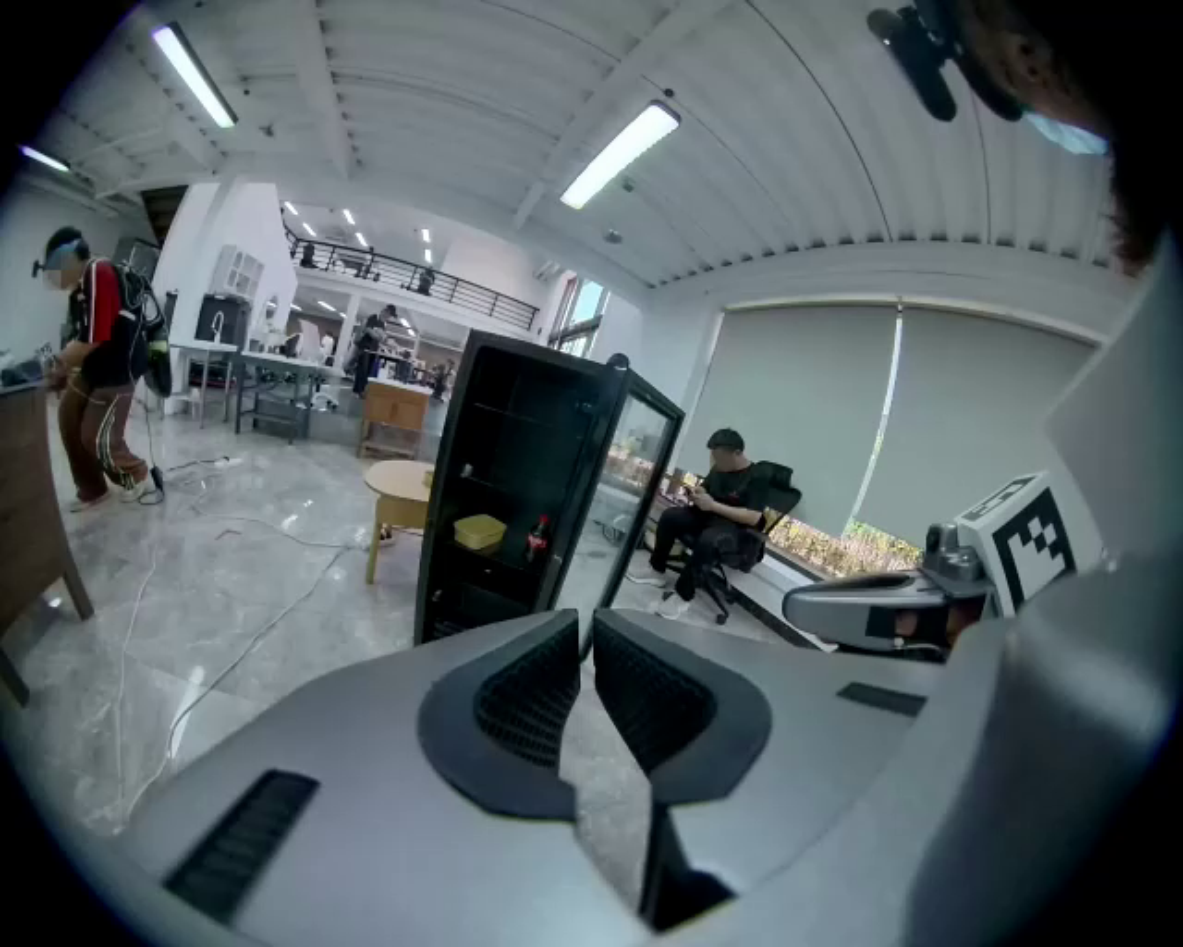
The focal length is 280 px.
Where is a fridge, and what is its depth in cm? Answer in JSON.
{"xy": [585, 461], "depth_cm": 59.3}
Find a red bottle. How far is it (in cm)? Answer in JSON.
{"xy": [540, 537], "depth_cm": 77.0}
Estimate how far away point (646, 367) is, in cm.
313.8
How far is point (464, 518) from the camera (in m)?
0.82
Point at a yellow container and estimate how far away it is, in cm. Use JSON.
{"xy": [477, 531], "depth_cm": 78.7}
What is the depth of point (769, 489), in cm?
155.1
